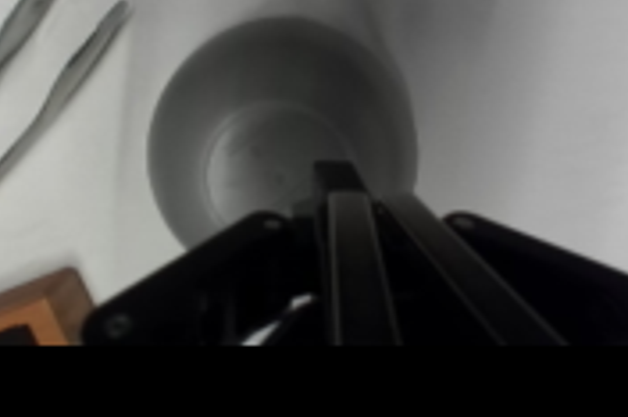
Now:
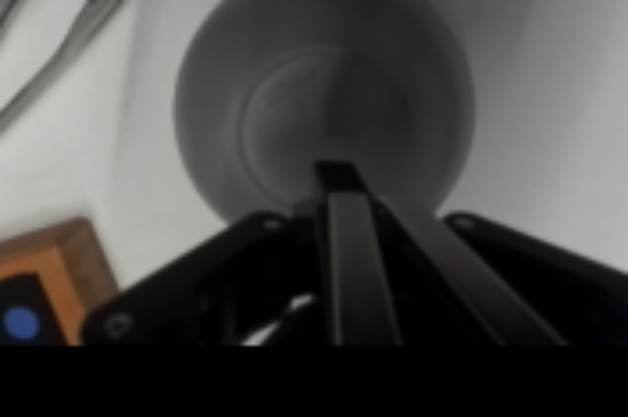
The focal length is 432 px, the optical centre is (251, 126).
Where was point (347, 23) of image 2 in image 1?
[293, 78]
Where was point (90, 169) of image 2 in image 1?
[75, 220]
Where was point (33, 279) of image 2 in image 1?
[25, 331]
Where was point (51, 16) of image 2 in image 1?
[31, 82]
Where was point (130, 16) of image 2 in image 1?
[103, 78]
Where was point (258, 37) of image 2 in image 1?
[216, 95]
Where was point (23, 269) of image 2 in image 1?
[15, 321]
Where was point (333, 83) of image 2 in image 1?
[284, 131]
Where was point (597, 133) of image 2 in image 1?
[530, 154]
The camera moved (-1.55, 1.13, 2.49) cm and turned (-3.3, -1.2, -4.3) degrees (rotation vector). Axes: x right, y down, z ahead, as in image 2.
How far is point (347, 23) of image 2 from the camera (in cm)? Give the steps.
In image 1: (293, 78)
Lens distortion: small
Corrected for the turn = (293, 78) rotated by (3.3, 1.2, 4.3) degrees = (307, 56)
Shift in x = 307 - 347 = -40 px
Pixels from centre = 307 - 251 = 56 px
Depth = (focal length * move right - pixels from centre * move ahead) / shift = (432 * (-1.55) - 56 * 2.49) / (-40) = (-669.6 - 139.44) / (-40) = -809.04 / (-40) = 20.2 cm
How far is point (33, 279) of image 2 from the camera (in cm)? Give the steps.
In image 1: (25, 331)
Lens distortion: small
Corrected for the turn = (25, 331) rotated by (3.3, 1.2, 4.3) degrees = (28, 283)
Shift in x = 28 - 33 = -5 px, too small to triangulate
Depth: about 26.1 cm
